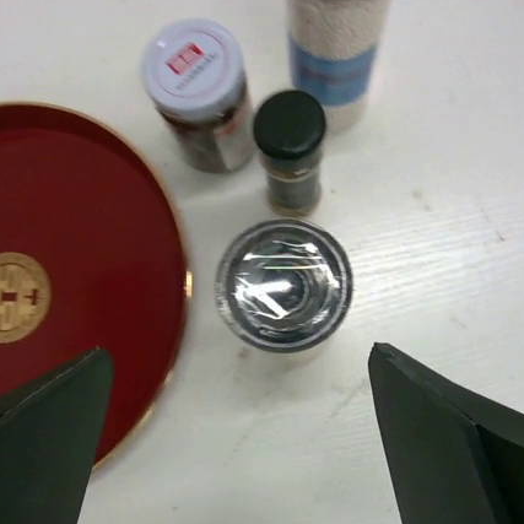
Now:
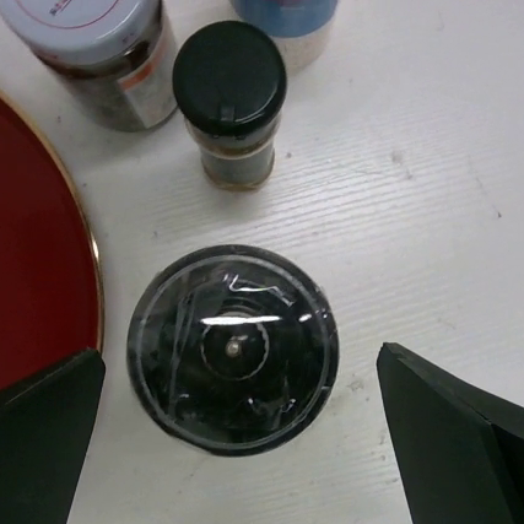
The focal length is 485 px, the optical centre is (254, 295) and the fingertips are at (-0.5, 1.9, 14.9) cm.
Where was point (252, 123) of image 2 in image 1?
[302, 153]
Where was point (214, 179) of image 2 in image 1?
[274, 206]
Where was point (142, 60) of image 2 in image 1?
[230, 120]
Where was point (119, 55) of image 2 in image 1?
[216, 115]
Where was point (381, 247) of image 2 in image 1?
[403, 261]
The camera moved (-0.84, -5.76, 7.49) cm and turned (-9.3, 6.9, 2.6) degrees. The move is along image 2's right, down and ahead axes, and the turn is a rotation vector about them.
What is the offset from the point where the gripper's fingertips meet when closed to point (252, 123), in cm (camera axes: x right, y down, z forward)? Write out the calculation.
In image 1: (302, 153)
Lens distortion: small
Without the rotation = (302, 153) rotated by (9.3, -6.9, -2.6) degrees = (236, 62)
Disparity in y = 62 - 123 = -61 px
Pixels from centre = 62 - 295 = -233 px
Depth = (focal length * move down - pixels from centre * move ahead) / disparity = (485 * (-5.76) - (-233) * 7.49) / (-61) = (-2793.6 - (-1745.17)) / (-61) = -1048.43 / (-61) = 17.2 cm
Right of the camera = (x - centre x) * depth / focal length = (252 - 254) * 17.2 / 485 = -0.1 cm
Down from the camera = (y - centre y) * depth / focal length = (123 - 295) * 17.2 / 485 = -6.1 cm
Offset = (right, down, depth) - fingertips = (-0.1, -6.1, 17.2) - (-0.5, 1.9, 14.9) = (0.4, -8.0, 2.3) cm
If I closed now, would that point be between the fingertips? no
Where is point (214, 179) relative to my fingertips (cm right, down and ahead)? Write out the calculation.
In image 1: (274, 206)
Lens distortion: small
Without the rotation = (274, 206) rotated by (9.3, -6.9, -2.6) degrees = (209, 121)
Disparity in y = 121 - 179 = -58 px
Pixels from centre = 121 - 295 = -174 px
Depth = (focal length * move down - pixels from centre * move ahead) / disparity = (485 * (-5.76) - (-174) * 7.49) / (-58) = (-2793.6 - (-1303.26)) / (-58) = -1490.34 / (-58) = 25.7 cm
Right of the camera = (x - centre x) * depth / focal length = (214 - 254) * 25.7 / 485 = -2.1 cm
Down from the camera = (y - centre y) * depth / focal length = (179 - 295) * 25.7 / 485 = -6.1 cm
Offset = (right, down, depth) - fingertips = (-2.1, -6.1, 25.7) - (-0.5, 1.9, 14.9) = (-1.6, -8.0, 10.8) cm
If I closed now, would that point be between the fingertips? no
